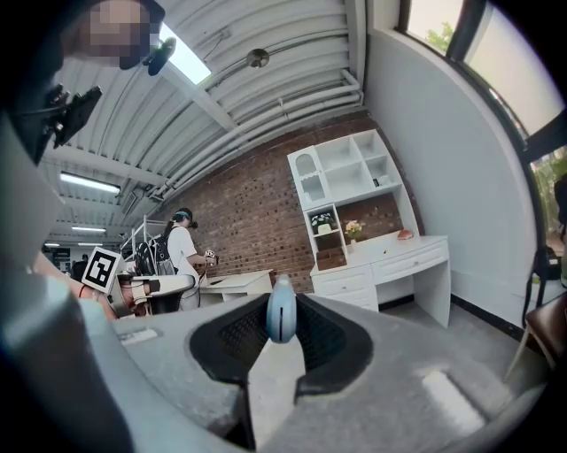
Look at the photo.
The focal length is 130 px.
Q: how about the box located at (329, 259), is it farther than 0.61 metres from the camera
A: Yes
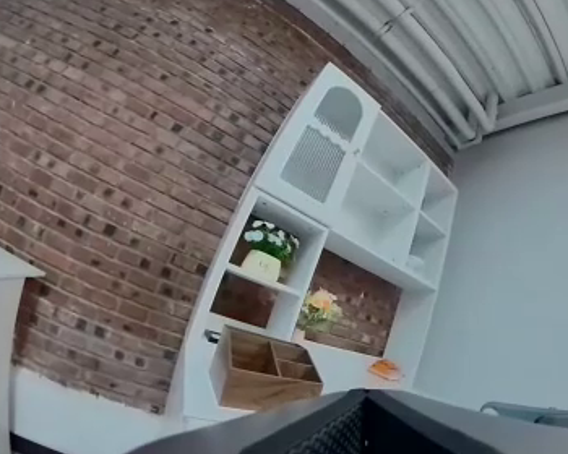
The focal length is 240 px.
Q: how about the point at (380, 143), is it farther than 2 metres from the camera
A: No
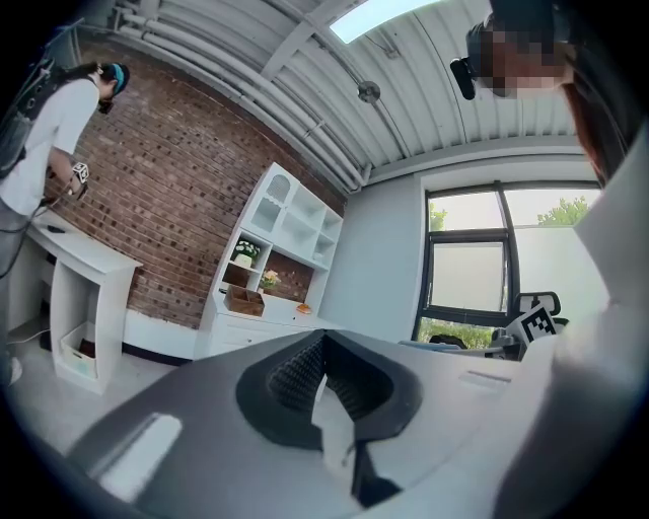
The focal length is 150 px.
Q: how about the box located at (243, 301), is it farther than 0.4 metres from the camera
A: Yes
